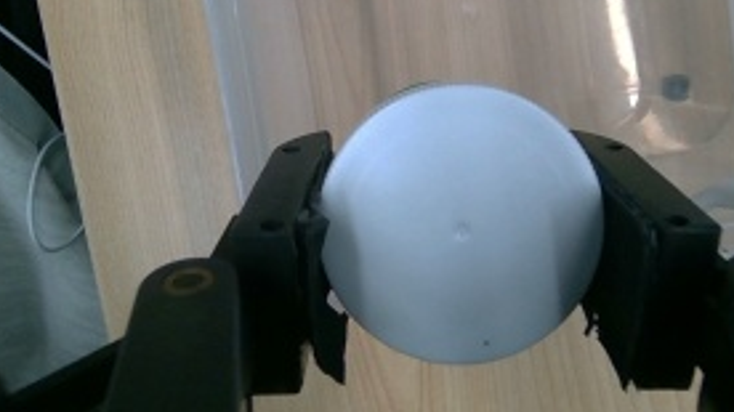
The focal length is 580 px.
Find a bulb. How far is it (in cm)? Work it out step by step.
Pixel: (456, 243)
Edges: (461, 86), (461, 362)
Apparent span = 362 − 86 = 276 px
True span ≈ 4.1 cm
Distance from the camera = focal length × true span ÷ apparent span = 580 × 4.1 ÷ 276 = 8.6 cm
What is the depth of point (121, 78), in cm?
23.3
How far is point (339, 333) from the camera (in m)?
0.09
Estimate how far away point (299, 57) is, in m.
0.23
